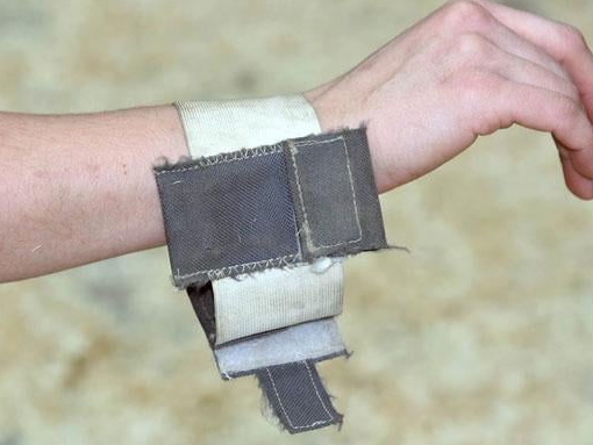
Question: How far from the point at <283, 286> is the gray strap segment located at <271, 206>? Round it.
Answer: 3 cm

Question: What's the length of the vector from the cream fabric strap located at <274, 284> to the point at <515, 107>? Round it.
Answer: 11 cm

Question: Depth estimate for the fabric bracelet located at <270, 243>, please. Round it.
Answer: 81 cm

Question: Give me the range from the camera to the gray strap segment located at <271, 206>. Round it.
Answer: 80 cm

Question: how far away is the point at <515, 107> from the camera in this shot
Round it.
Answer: 81 cm

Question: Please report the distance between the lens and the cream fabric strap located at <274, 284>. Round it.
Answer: 81 cm

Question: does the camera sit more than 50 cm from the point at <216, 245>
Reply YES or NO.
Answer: YES

